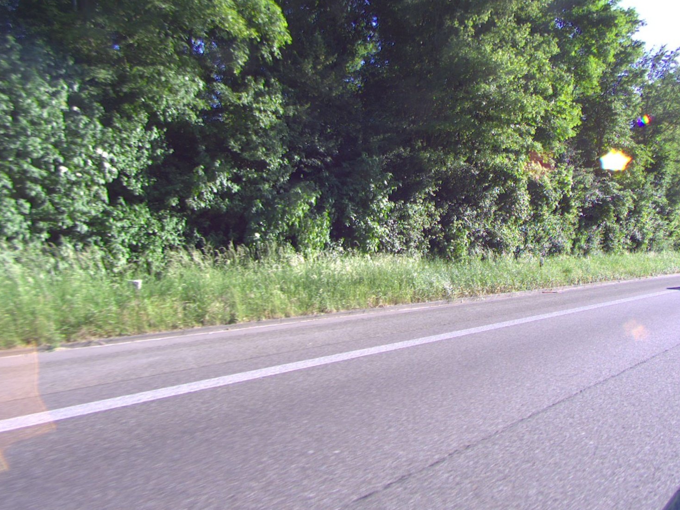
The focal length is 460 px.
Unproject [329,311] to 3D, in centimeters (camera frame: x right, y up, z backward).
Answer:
(-23, -119, -1015)

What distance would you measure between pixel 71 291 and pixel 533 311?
9.55 m

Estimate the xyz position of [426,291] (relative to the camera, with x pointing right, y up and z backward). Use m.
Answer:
(2.32, -0.94, -12.44)

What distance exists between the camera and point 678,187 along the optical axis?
40.3 m

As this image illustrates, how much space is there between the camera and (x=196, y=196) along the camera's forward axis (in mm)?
11363

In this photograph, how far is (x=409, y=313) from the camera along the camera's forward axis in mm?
10265

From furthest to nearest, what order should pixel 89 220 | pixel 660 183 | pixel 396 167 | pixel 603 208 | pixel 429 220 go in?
pixel 660 183
pixel 603 208
pixel 429 220
pixel 396 167
pixel 89 220

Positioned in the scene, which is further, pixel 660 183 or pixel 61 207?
pixel 660 183

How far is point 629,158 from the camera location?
96.9ft

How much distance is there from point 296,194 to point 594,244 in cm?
2308

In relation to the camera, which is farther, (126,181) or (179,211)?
(179,211)

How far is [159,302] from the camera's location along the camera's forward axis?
8059 millimetres

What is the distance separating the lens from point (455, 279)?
45.2 ft

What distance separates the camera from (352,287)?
35.7 ft

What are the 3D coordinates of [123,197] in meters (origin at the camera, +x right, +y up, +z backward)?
(-5.23, 1.33, -11.04)

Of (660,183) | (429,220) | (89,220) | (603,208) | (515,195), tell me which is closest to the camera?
(89,220)

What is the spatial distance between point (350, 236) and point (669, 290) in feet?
37.0

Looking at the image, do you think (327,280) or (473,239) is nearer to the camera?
(327,280)

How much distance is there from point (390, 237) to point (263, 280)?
7833 mm

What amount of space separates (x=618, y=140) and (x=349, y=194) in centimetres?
2399

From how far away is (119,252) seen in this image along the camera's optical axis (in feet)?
32.7

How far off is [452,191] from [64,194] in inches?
617

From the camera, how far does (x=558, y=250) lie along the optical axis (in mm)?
26339
